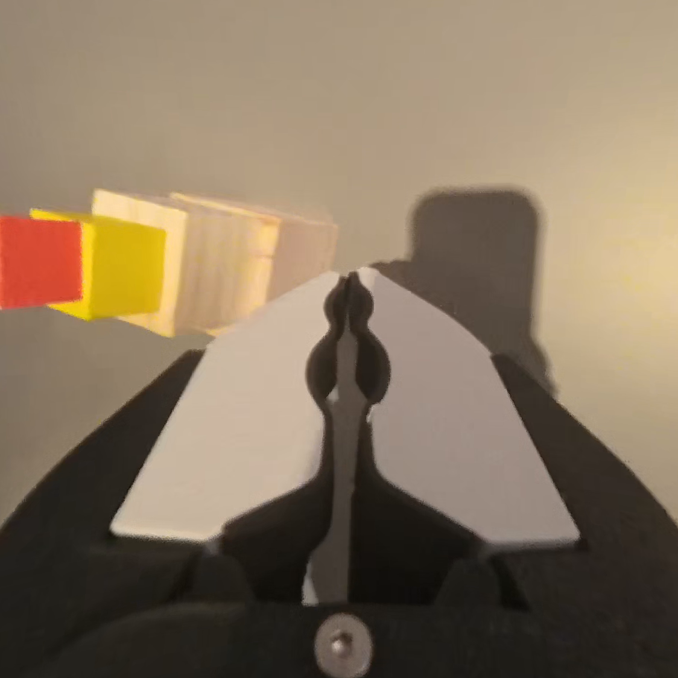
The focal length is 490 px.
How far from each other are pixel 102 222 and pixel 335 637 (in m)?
0.116

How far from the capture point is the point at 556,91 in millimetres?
168

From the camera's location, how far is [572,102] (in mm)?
167

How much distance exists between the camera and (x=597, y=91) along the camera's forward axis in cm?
16.3

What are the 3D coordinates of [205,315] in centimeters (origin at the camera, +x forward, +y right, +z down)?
(16.0, -4.4, -0.9)

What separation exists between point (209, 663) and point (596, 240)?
6.86 inches

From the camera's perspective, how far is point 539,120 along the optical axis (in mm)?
172

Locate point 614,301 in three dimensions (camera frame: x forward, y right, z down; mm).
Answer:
(172, 99, -14)

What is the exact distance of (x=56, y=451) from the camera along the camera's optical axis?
0.328m

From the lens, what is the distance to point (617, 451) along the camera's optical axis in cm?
18.0

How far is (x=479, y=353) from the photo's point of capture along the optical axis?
96mm

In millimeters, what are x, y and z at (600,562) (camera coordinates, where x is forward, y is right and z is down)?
(63, 33, 28)

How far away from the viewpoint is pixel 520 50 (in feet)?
0.561

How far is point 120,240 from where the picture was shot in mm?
130

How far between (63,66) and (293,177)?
168 millimetres
